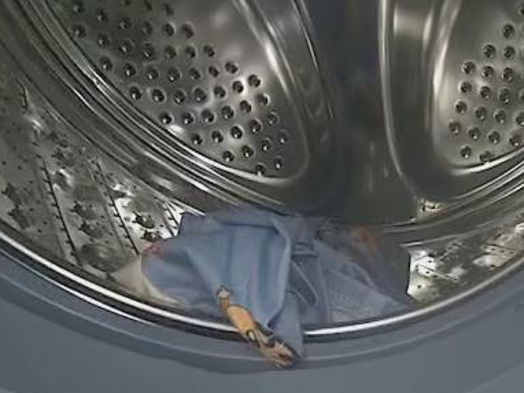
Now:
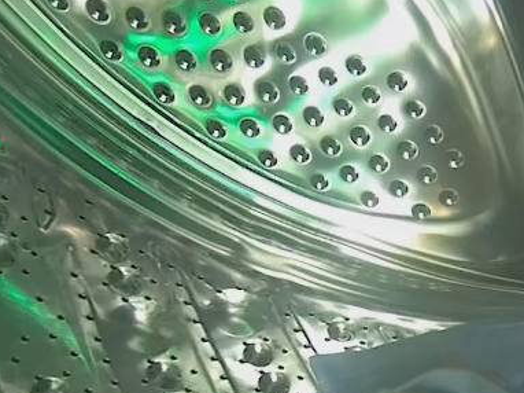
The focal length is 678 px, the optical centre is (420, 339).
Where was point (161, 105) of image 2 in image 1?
[119, 69]
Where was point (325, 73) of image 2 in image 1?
[224, 71]
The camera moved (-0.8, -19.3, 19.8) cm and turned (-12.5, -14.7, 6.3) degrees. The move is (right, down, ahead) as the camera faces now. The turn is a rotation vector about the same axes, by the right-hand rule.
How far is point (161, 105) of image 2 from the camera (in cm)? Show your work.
Match in image 1: (119, 69)
Lens distortion: small
With the camera's turn undone = (119, 69) rotated by (12.5, 14.7, -6.3) degrees = (253, -61)
Parallax in y = -61 - 105 = -166 px
Pixels from centre = -61 - 339 = -400 px
Depth = (focal length × move down - pixels from centre × move ahead) / parallax = (678 × (-19.3) - (-400) × 19.8) / (-166) = (-13085.4 - (-7920)) / (-166) = -5165.4 / (-166) = 31.1 cm
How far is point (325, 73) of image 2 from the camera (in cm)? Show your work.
Match in image 1: (224, 71)
Lens distortion: small
With the camera's turn undone = (224, 71) rotated by (12.5, 14.7, -6.3) degrees = (354, -85)
Parallax in y = -85 - 73 = -158 px
Pixels from centre = -85 - 339 = -424 px
Depth = (focal length × move down - pixels from centre × move ahead) / parallax = (678 × (-19.3) - (-424) × 19.8) / (-158) = (-13085.4 - (-8395.2)) / (-158) = -4690.2 / (-158) = 29.7 cm
